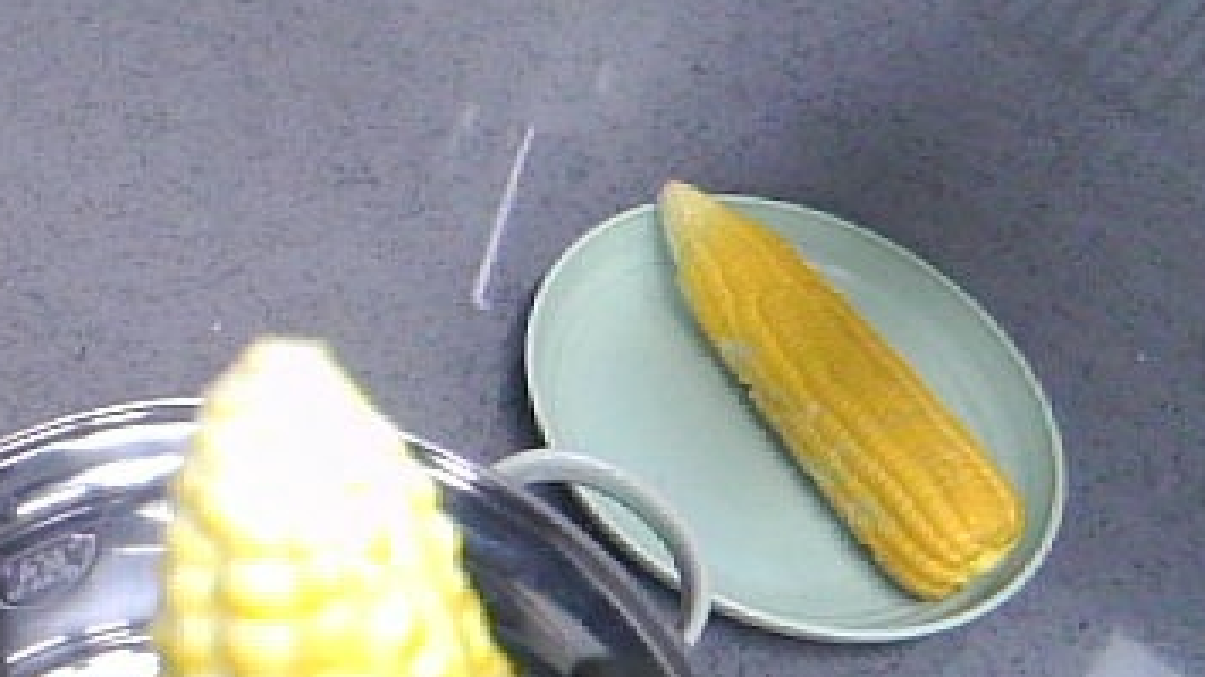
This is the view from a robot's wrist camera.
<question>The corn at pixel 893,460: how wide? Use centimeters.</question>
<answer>4.8 centimeters</answer>
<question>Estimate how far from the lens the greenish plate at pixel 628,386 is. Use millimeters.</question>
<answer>621 millimeters</answer>
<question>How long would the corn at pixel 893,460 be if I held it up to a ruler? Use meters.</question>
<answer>0.181 meters</answer>
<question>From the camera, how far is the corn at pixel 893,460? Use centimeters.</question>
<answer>57.0 centimeters</answer>
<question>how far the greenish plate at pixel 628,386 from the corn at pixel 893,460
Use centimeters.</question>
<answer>9.9 centimeters</answer>
